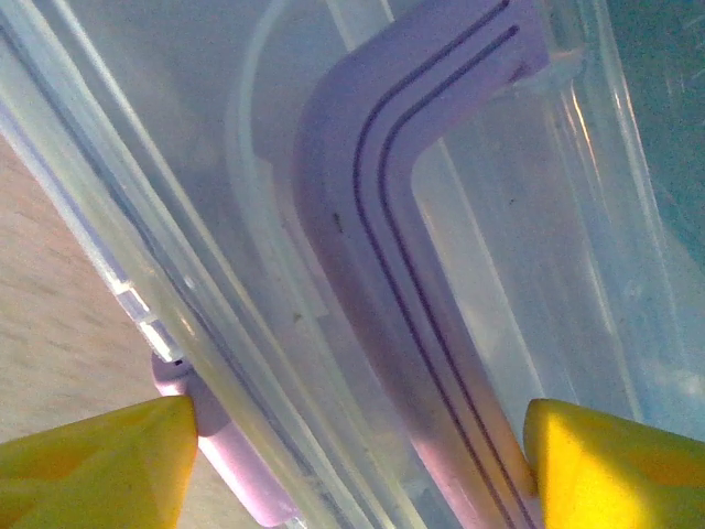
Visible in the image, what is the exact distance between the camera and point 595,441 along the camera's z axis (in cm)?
7.0

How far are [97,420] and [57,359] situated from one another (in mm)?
91

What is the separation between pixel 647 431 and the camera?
7.3cm

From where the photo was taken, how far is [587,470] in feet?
0.222

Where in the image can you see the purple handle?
[375,220]

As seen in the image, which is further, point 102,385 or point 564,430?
point 102,385

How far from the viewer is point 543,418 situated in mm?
83

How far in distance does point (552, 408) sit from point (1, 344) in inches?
6.52

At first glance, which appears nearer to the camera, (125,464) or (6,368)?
(125,464)

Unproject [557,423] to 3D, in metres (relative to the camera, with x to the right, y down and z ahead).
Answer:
(0.038, 0.029, 0.078)

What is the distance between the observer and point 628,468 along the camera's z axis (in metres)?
0.063

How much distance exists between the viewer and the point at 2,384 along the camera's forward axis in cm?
14.2

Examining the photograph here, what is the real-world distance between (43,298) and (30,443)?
94mm

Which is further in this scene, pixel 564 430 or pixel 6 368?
pixel 6 368

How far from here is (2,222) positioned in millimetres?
138

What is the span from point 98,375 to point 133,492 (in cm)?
10.2

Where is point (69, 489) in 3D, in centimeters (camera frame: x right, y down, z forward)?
(-3.8, 3.1, 5.7)

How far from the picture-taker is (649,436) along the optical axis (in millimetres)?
71
